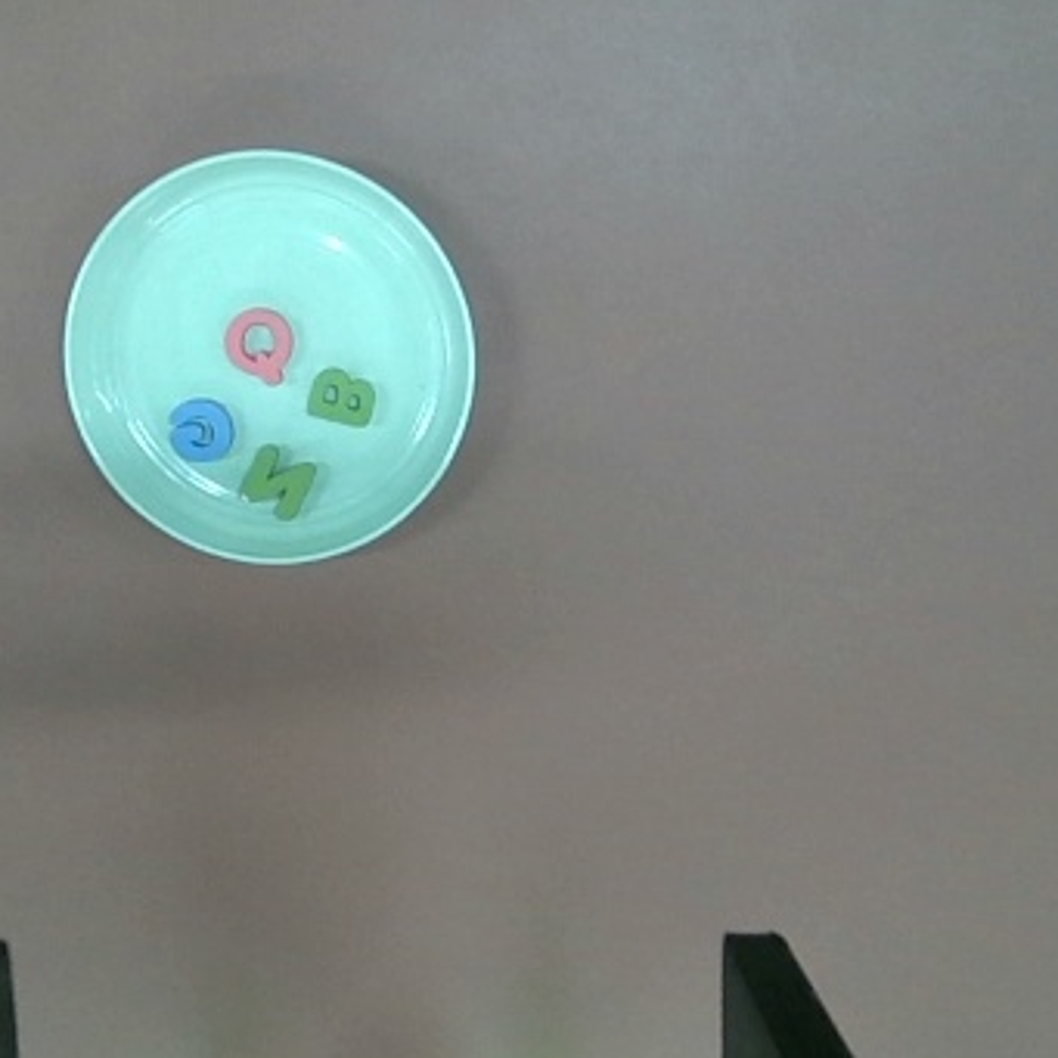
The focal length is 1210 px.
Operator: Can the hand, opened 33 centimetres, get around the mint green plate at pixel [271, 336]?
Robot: Yes
